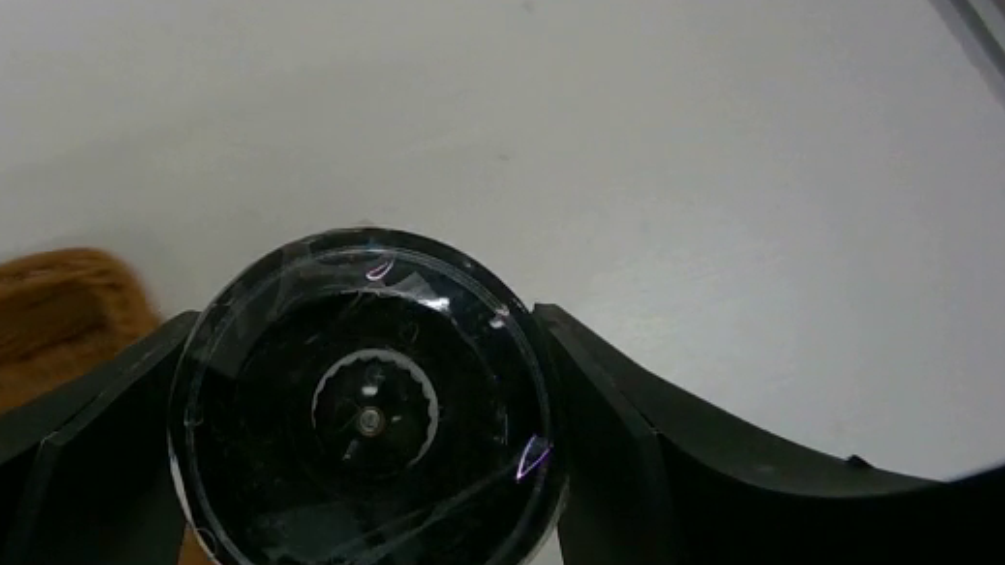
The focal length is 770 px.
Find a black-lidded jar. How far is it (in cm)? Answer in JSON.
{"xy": [365, 444], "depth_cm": 11.4}
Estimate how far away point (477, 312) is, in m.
0.12
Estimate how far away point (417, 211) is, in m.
0.37
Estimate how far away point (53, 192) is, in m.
0.40
